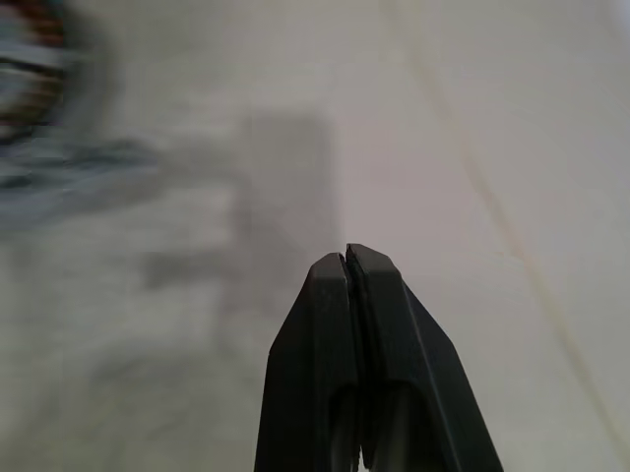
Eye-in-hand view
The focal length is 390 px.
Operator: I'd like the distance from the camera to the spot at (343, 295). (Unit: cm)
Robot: 7.3 cm
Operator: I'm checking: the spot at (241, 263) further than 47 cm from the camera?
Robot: no
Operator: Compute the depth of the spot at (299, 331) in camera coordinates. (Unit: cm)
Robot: 6.7 cm
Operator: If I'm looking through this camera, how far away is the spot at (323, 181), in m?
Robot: 0.220 m
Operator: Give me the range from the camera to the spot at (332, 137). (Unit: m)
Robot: 0.230 m
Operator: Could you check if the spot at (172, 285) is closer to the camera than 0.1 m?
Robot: no
